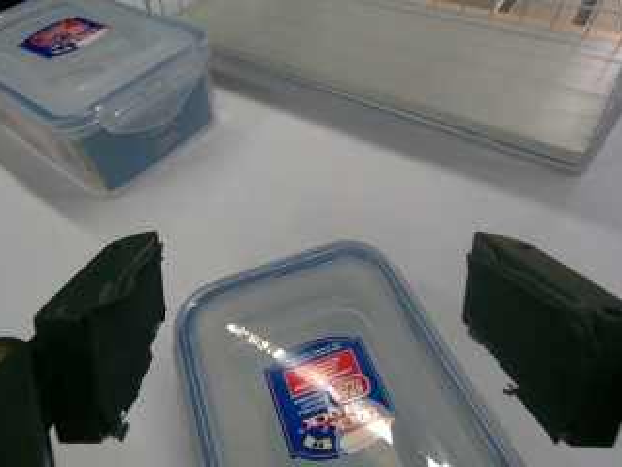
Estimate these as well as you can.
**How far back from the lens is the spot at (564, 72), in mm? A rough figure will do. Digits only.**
329

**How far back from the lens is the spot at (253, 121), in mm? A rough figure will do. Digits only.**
328

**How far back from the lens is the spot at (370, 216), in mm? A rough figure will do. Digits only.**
263

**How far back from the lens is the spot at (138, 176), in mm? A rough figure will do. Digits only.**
287

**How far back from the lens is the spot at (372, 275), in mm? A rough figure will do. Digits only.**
173

